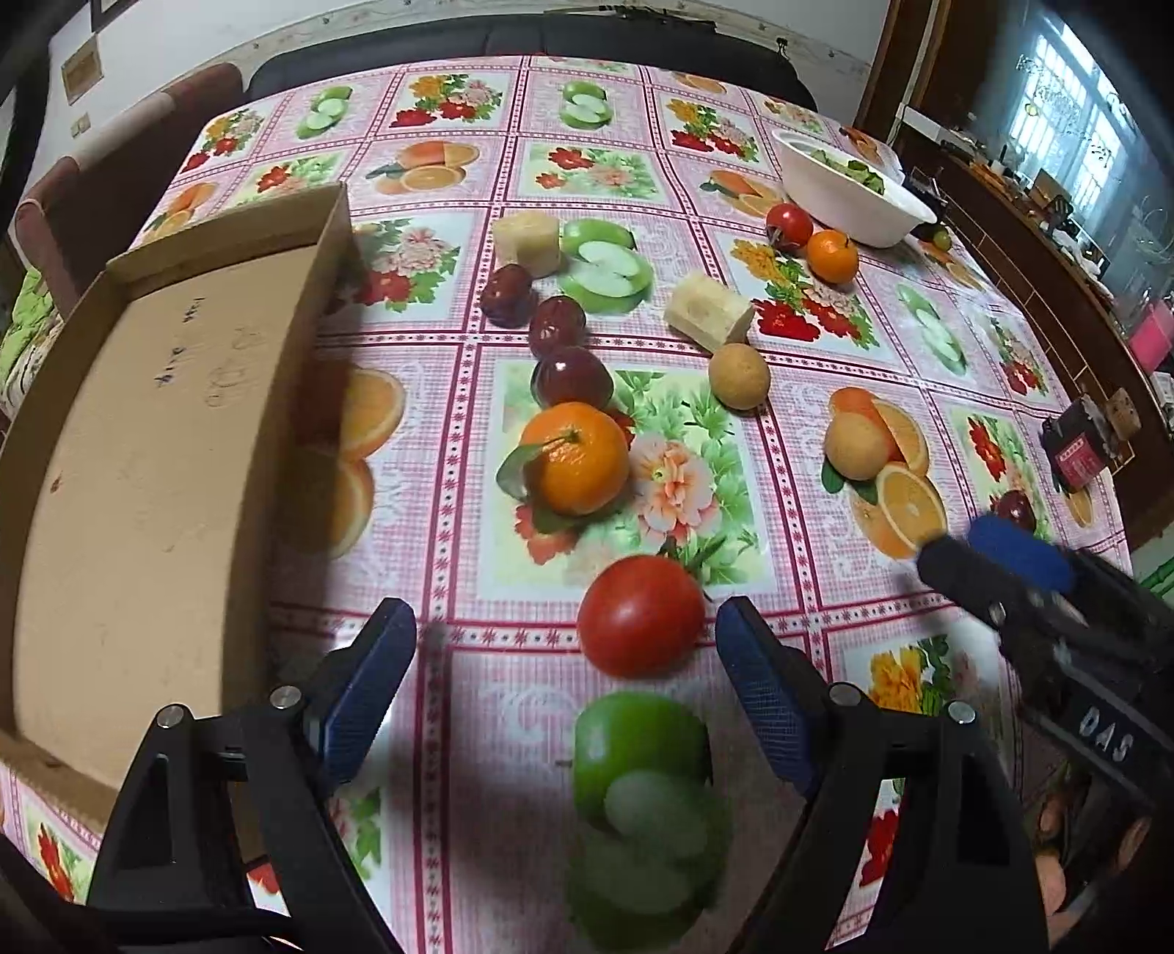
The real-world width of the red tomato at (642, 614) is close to 3 cm.
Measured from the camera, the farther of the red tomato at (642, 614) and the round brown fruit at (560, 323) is the round brown fruit.
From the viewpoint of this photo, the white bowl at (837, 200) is 23 cm away.
